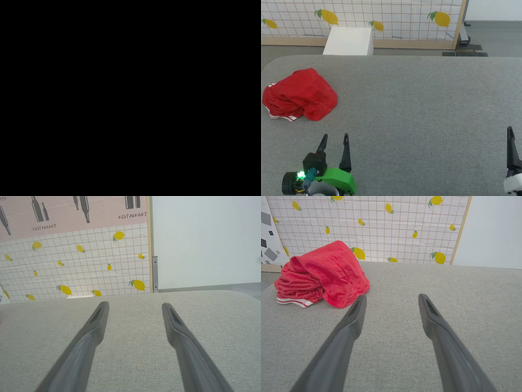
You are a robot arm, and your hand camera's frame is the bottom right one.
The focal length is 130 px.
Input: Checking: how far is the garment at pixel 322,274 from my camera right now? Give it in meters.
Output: It's roughly 0.239 meters from the lens.
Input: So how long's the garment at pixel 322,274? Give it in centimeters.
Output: I'd put the garment at pixel 322,274 at 17.6 centimeters.
